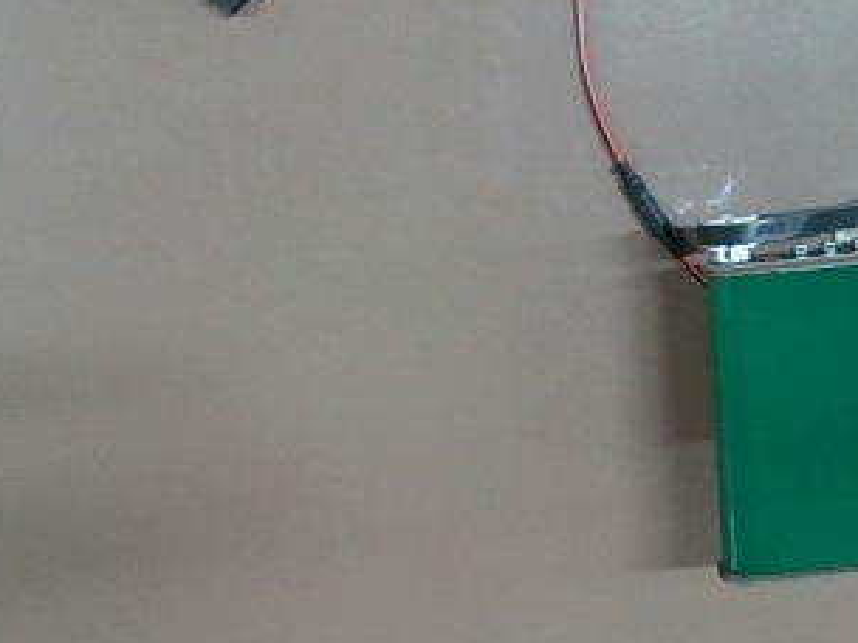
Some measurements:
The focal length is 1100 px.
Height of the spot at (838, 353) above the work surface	6.9 cm
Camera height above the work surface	58.0 cm
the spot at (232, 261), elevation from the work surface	0.0 cm
